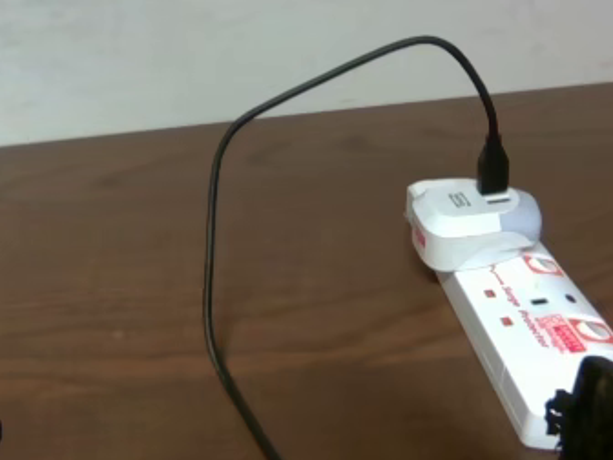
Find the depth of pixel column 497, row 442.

27.8 centimeters

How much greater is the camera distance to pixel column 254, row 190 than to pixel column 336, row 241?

6.6 centimeters

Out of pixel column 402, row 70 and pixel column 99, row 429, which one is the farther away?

Pixel column 402, row 70

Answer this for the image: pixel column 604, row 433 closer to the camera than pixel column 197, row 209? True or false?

True

